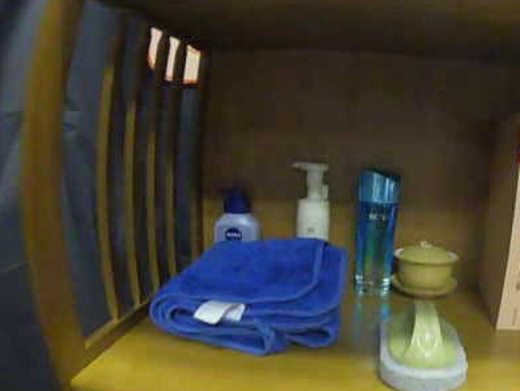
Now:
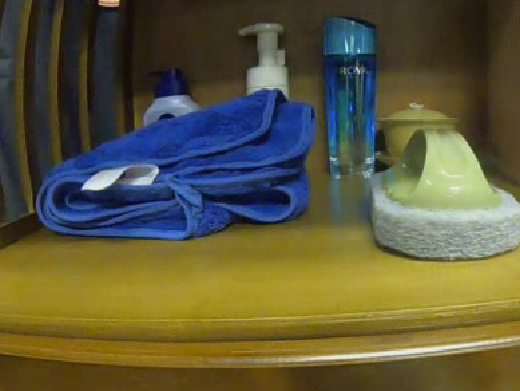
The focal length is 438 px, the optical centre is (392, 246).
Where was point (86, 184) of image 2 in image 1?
[196, 313]
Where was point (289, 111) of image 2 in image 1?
[331, 259]
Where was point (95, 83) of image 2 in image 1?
[177, 197]
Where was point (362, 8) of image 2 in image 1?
[393, 148]
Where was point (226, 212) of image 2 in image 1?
[288, 340]
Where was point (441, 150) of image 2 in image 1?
[423, 324]
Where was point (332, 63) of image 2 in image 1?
[363, 209]
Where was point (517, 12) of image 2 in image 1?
[509, 185]
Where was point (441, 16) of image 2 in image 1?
[456, 163]
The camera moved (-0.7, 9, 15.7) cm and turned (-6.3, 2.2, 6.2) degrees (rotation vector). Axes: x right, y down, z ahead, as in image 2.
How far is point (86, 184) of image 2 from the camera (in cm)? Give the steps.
Same point in image 1: (196, 313)
Lens distortion: too large to triangulate
Depth by eye ≈ 20.8 cm
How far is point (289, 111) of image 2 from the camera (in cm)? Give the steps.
Same point in image 1: (331, 259)
Lens distortion: too large to triangulate
Depth by eye ≈ 31.9 cm
